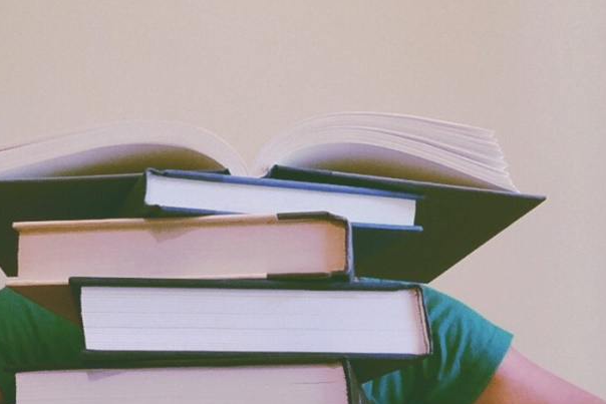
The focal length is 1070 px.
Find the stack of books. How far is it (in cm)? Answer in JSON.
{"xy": [238, 323], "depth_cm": 49.1}
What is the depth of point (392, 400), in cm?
90.1
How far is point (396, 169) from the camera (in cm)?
53.6
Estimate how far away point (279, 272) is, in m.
0.494
